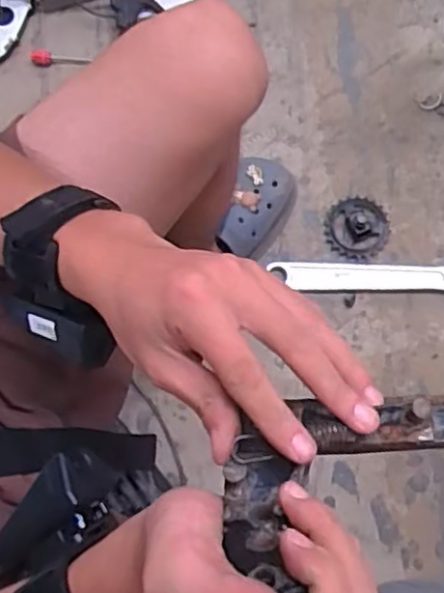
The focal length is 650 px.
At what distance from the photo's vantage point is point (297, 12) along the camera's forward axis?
0.910 m

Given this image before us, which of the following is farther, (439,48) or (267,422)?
(439,48)

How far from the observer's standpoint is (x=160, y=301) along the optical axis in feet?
1.000

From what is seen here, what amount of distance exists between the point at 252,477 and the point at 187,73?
0.251m

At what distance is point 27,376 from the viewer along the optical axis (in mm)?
500

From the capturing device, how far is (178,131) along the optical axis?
0.424 meters

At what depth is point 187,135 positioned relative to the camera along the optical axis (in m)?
0.427

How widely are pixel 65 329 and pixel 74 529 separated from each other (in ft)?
0.361

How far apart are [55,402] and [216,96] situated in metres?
0.268

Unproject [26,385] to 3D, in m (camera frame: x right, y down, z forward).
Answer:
(-0.139, 0.062, 0.503)

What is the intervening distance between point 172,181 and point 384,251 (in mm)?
465

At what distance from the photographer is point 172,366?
0.318 m

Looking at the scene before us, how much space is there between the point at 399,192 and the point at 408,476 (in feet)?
1.213

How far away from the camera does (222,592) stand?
23.1cm

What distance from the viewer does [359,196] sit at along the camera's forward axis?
0.857 metres

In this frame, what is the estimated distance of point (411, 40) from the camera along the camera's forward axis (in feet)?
2.945

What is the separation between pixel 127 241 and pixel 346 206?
553 mm

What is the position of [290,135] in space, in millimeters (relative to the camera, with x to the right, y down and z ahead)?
(97, -228, 888)

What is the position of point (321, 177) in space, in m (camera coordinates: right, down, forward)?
(0.138, -0.165, 0.866)
